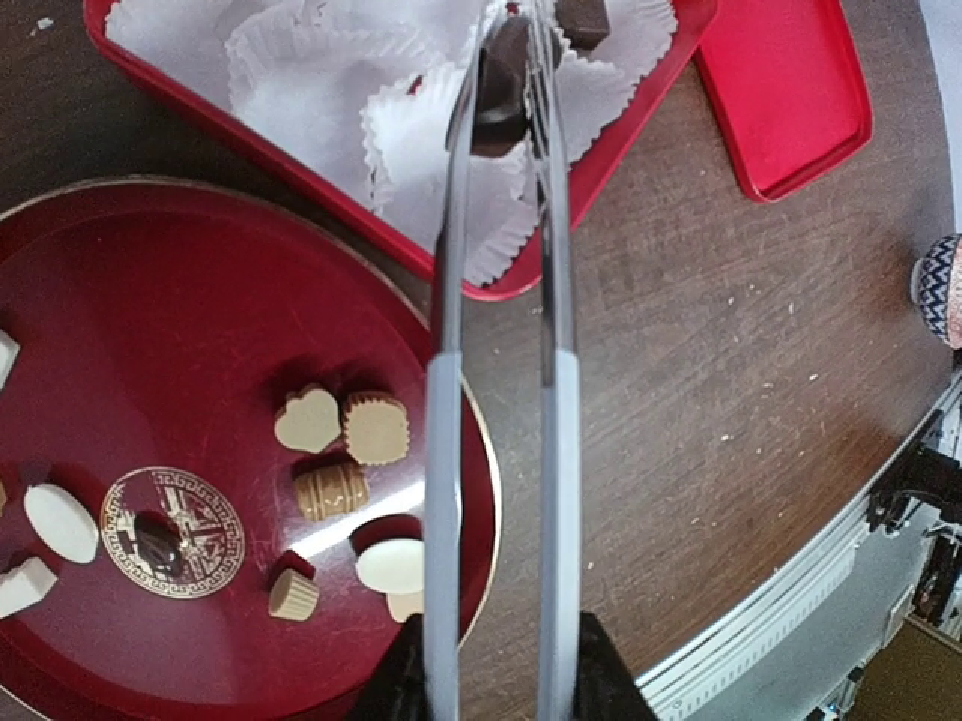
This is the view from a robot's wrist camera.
- If a gradient fades the image to black at its bottom edge, which of the chocolate @ (376, 427) or the red lid @ (789, 90) would be dimmed more? Return JSON.
- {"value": "the chocolate"}
- Someone says the red lid @ (789, 90) is nearer to the camera than the white paper cups @ (301, 90). Are they right? Return JSON.
- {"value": "no"}
- Pulled directly away from the camera, would the white paper cups @ (301, 90) lead the way ahead of the red lid @ (789, 90)? Return JSON.
- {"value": "no"}
- If the camera were pointing due north, would the red lid @ (789, 90) be west or east of the white paper cups @ (301, 90)? Return JSON.
- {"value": "east"}
- If you scatter-plot the objects' pixel coordinates on matplotlib's default y-up axes without inverting them, which of the white paper cups @ (301, 90) or the chocolate @ (376, 427) is plotted lower? Return JSON.
- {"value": "the white paper cups"}
- Looking at a see-through print of this image from behind, is the white paper cups @ (301, 90) to the left or right of the red lid @ (789, 90)? Return JSON.
- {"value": "right"}
